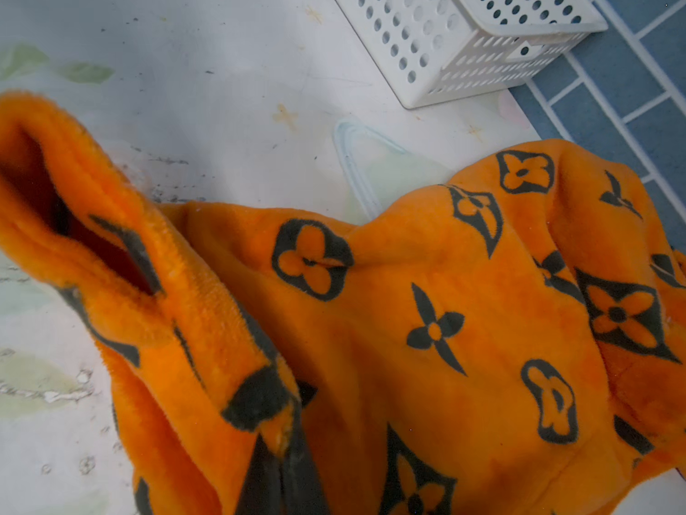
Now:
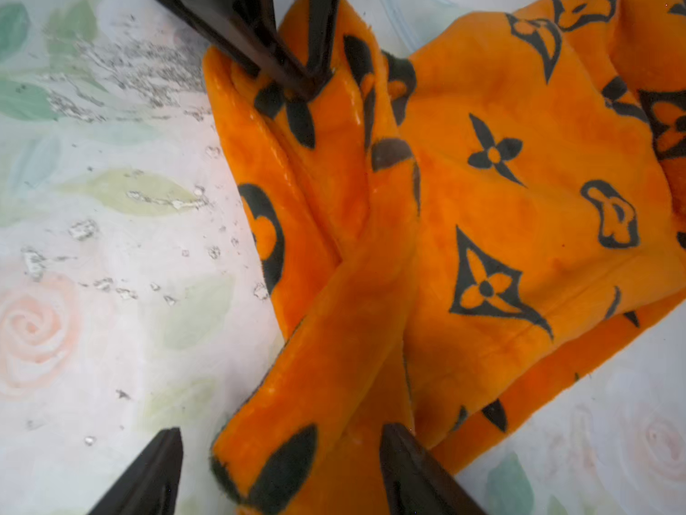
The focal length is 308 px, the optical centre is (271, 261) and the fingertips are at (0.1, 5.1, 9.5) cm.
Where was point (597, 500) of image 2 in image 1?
out of view
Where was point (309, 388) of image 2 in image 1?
out of view
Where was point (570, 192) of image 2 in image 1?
[510, 375]
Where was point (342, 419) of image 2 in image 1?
out of view
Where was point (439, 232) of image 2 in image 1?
[368, 434]
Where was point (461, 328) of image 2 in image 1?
out of view
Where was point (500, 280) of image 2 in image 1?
[431, 493]
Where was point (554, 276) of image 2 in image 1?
[491, 483]
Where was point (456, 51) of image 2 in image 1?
[397, 235]
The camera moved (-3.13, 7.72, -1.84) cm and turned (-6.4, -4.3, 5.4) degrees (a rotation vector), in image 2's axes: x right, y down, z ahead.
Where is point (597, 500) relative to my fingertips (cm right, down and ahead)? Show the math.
Match in image 1: out of view, so can't triangulate
Estimated depth ≈ 17.3 cm
Right of the camera ≈ 18.4 cm
Down from the camera ≈ 12.6 cm
Offset = (right, down, depth) − fingertips = (18.4, 12.6, 17.3) − (0.1, 5.1, 9.5) = (18.3, 7.5, 7.8) cm
Between the fingers? no
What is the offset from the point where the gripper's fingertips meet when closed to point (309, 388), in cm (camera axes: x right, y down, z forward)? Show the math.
Match in image 1: out of view, so can't triangulate
Estimated depth ≈ 10.4 cm
Right of the camera ≈ 1.3 cm
Down from the camera ≈ 4.0 cm
Offset = (right, down, depth) − fingertips = (1.3, 4.0, 10.4) − (0.1, 5.1, 9.5) = (1.2, -1.1, 0.9) cm
Between the fingers? maybe
